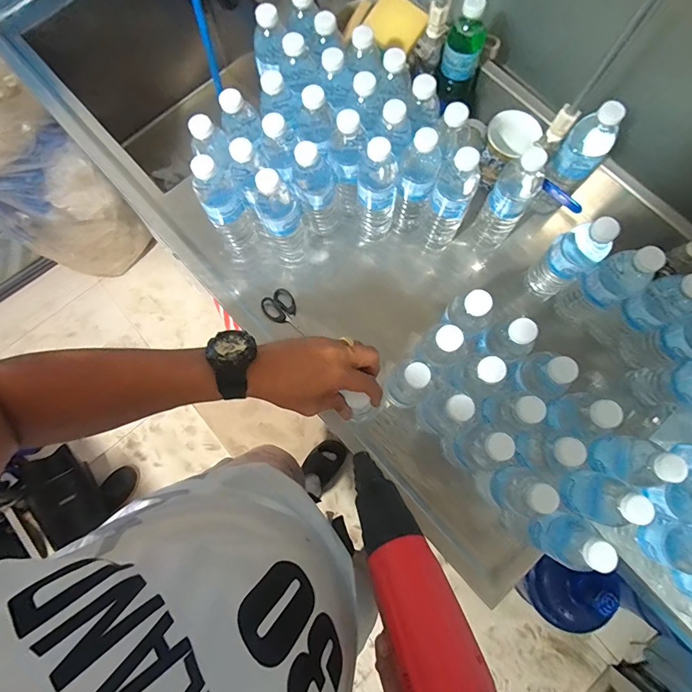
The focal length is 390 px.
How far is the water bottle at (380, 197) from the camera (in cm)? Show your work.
Endpoints: (381, 136), (371, 242)
True size ≈ 17.1 cm
Apparent size = √((381 − 371)² + (242 − 136)²) = 106 px
Distance = focal length × true size / apparent size = 390 × 17.1 / 106 = 62.9 cm
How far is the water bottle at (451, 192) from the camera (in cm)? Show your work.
Endpoints: (472, 147), (430, 250)
True size ≈ 18.0 cm
Apparent size = √((472 − 430)² + (250 − 147)²) = 111 px
Distance = focal length × true size / apparent size = 390 × 18.0 / 111 = 63.2 cm
